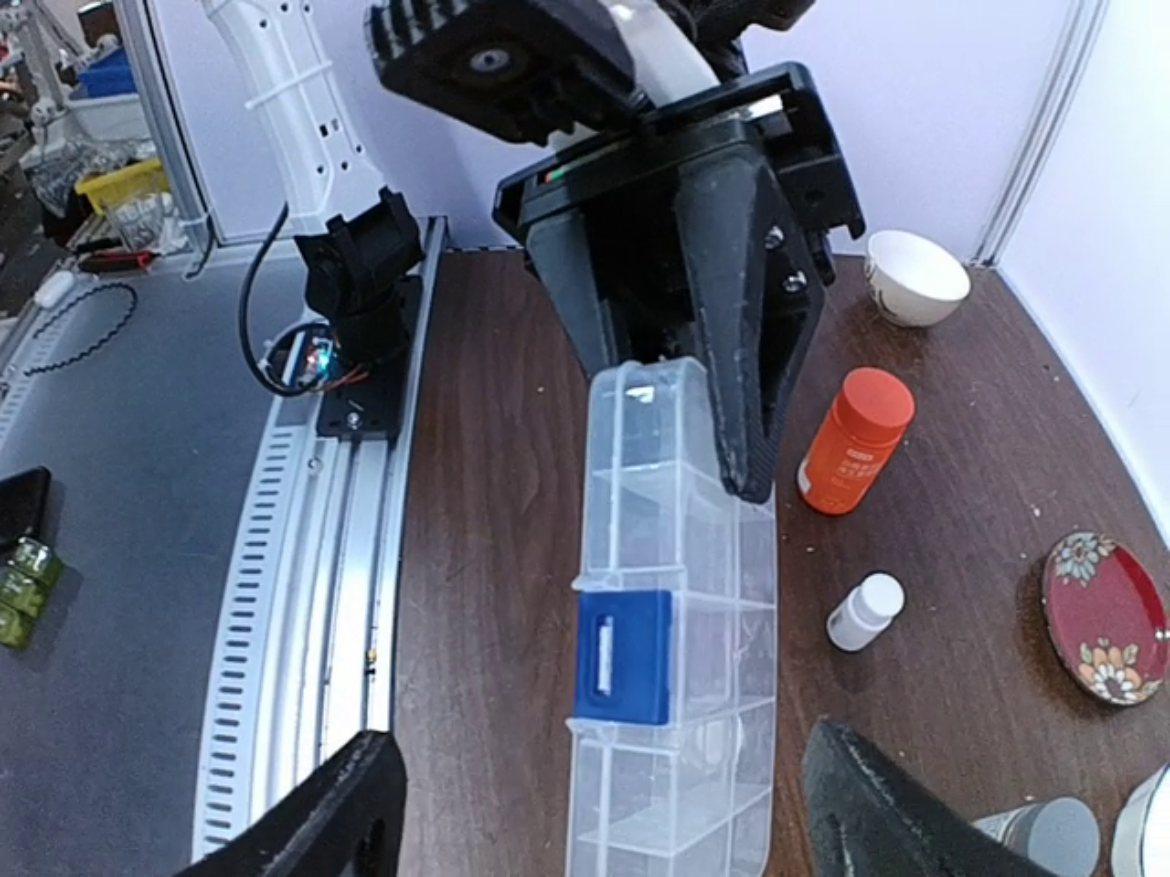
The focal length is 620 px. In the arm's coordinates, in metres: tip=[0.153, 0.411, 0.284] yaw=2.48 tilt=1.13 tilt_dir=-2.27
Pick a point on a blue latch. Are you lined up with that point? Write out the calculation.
Blue latch: at (624, 625)
Going straight down, the gripper lands at: (599, 775)
Gap right in the picture: about 0.005 m
Gap up in the picture: about 0.026 m
Picture right, in the arm's axes = (cos(yaw), sin(yaw)) = (cos(2.48), sin(2.48)) = (-0.789, 0.614)
Picture up, in the arm's axes = (-sin(yaw), cos(yaw)) = (-0.614, -0.789)
Move = gap right * picture right + gap up * picture up = 0.005 * (-0.789, 0.614) + 0.026 * (-0.614, -0.789) = (-0.020, -0.017) m
Target = tip + move = (0.153, 0.411) + (-0.020, -0.017) = (0.133, 0.394) m
Length of the move = sqrt((-0.020)^2 + (-0.017)^2) = 0.026 m
Lined up (within 0.02 m)? 0.026 >= 0.02, so no
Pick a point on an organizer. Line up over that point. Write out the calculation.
Organizer: at (671, 726)
Going straight down, the gripper lands at: (599, 775)
Gap right in the picture: about 0.013 m
Gap up in the picture: about 0.008 m
Picture right, in the arm's axes = (cos(yaw), sin(yaw)) = (cos(2.48), sin(2.48)) = (-0.789, 0.614)
Picture up, in the arm's axes = (-sin(yaw), cos(yaw)) = (-0.614, -0.789)
Move = gap right * picture right + gap up * picture up = 0.013 * (-0.789, 0.614) + 0.008 * (-0.614, -0.789) = (-0.015, 0.002) m
Target = tip + move = (0.153, 0.411) + (-0.015, 0.002) = (0.138, 0.413) m
Length of the move = sqrt((-0.015)^2 + 0.002^2) = 0.015 m
Lined up before the move (within 0.02 m)? 0.015 < 0.02, so yes
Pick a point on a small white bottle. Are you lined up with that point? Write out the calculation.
Small white bottle: at (874, 602)
Going straight down, the gripper lands at: (599, 775)
Gap right in the picture: about 0.181 m
Gap up in the picture: about 0.124 m
Picture right, in the arm's axes = (cos(yaw), sin(yaw)) = (cos(2.48), sin(2.48)) = (-0.789, 0.614)
Picture up, in the arm's axes = (-sin(yaw), cos(yaw)) = (-0.614, -0.789)
Move = gap right * picture right + gap up * picture up = 0.181 * (-0.789, 0.614) + 0.124 * (-0.614, -0.789) = (-0.219, 0.013) m
Target = tip + move = (0.153, 0.411) + (-0.219, 0.013) = (-0.066, 0.424) m
Length of the move = sqrt((-0.219)^2 + 0.013^2) = 0.219 m
Lined up (within 0.02 m)? 0.219 >= 0.02, so no
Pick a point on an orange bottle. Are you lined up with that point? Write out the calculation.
Orange bottle: at (871, 412)
Going straight down, the gripper lands at: (599, 775)
Gap right in the picture: about 0.185 m
Gap up in the picture: about 0.230 m
Picture right, in the arm's axes = (cos(yaw), sin(yaw)) = (cos(2.48), sin(2.48)) = (-0.789, 0.614)
Picture up, in the arm's axes = (-sin(yaw), cos(yaw)) = (-0.614, -0.789)
Move = gap right * picture right + gap up * picture up = 0.185 * (-0.789, 0.614) + 0.230 * (-0.614, -0.789) = (-0.287, -0.068) m
Target = tip + move = (0.153, 0.411) + (-0.287, -0.068) = (-0.134, 0.343) m
Length of the move = sqrt((-0.287)^2 + (-0.068)^2) = 0.295 m
Lined up (within 0.02 m)? 0.295 >= 0.02, so no
